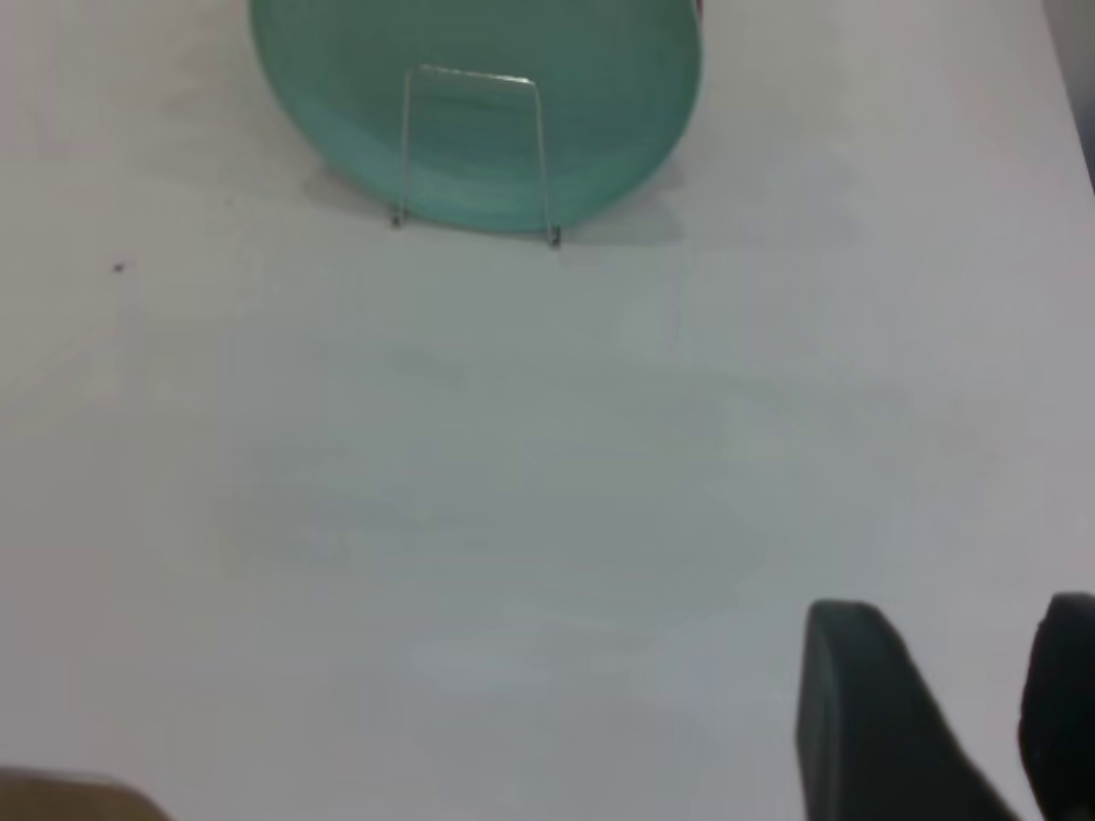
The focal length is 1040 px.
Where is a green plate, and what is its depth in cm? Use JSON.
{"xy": [341, 70], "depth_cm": 53.6}
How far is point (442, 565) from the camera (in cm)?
45.4
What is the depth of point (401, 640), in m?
0.436
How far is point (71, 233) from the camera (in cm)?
53.7
